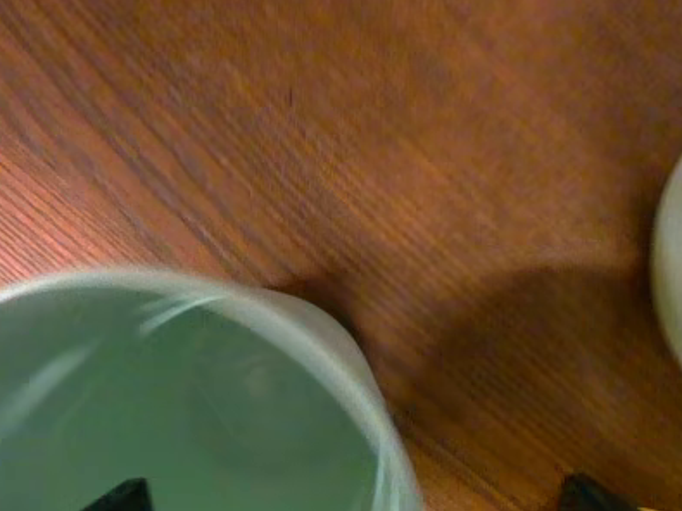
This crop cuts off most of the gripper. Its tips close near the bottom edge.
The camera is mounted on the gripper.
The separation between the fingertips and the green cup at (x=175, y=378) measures 7.3 cm.
